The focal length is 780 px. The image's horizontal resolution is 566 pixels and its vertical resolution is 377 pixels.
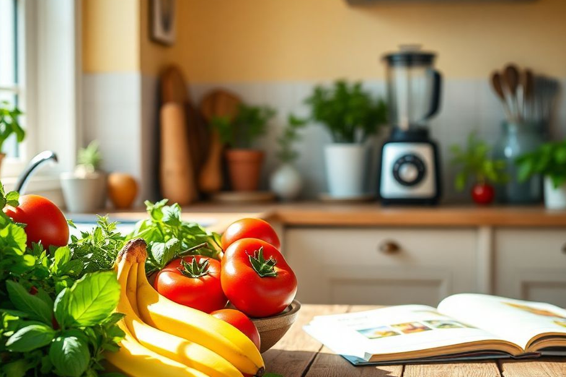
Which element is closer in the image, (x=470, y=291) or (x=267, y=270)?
(x=267, y=270)

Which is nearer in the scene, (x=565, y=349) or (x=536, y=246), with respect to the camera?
(x=565, y=349)

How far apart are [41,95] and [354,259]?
1222 mm

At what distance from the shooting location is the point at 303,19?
10.8 ft

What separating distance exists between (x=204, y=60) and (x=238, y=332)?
2.64 metres

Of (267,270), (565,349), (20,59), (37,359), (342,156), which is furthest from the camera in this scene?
(342,156)

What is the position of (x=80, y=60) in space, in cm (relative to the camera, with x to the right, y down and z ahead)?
(-72, -46, 278)

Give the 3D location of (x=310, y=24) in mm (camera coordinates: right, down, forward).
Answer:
(116, -686, 3289)

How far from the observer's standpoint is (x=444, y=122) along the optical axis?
3.25 m

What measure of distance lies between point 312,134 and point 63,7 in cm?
116

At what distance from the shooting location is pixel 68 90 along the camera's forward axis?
2722 millimetres

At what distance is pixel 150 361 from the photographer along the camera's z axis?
29.6 inches

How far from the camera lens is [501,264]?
2.61 metres

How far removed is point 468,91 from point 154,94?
4.18ft

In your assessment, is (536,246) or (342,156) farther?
(342,156)

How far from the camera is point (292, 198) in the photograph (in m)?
3.23

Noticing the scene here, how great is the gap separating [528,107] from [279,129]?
3.31 ft

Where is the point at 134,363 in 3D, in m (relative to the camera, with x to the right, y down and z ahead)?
(-0.14, 0.17, 0.75)

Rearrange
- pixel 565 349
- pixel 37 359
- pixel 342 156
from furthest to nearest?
pixel 342 156, pixel 565 349, pixel 37 359

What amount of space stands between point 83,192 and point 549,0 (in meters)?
1.98

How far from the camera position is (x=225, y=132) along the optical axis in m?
3.12

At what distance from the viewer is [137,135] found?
2.82 m

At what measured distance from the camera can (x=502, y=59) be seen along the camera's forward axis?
3.20m
